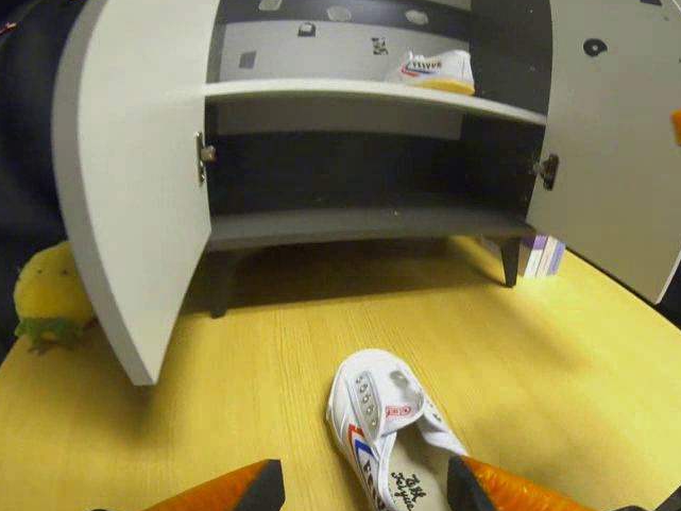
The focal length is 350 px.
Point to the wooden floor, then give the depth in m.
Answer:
[278,365], 0.339 m

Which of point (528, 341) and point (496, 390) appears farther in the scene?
point (528, 341)

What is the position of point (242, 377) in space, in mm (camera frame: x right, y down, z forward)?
(-103, 140, 320)

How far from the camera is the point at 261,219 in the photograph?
0.413 meters

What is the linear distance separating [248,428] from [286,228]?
0.244 m

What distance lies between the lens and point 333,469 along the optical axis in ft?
0.733

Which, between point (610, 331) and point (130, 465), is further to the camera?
point (610, 331)

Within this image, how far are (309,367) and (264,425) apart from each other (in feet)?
0.304

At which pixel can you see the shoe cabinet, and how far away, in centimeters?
(363,148), 61.1 centimeters

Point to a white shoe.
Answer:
(393, 450)

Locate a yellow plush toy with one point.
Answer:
[45,291]

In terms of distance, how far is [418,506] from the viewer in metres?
0.176

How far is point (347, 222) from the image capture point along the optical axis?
1.339ft

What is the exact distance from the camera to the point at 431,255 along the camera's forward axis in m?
0.598

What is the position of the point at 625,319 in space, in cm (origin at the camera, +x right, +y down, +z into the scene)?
(49.5, 10.3, 42.8)

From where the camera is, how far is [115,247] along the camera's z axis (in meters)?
0.138

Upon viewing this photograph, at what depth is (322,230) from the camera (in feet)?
1.257

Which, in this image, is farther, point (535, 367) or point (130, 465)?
point (535, 367)

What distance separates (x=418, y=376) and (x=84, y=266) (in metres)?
0.319

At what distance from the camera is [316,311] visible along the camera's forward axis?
0.433 meters

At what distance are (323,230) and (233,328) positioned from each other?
0.175m
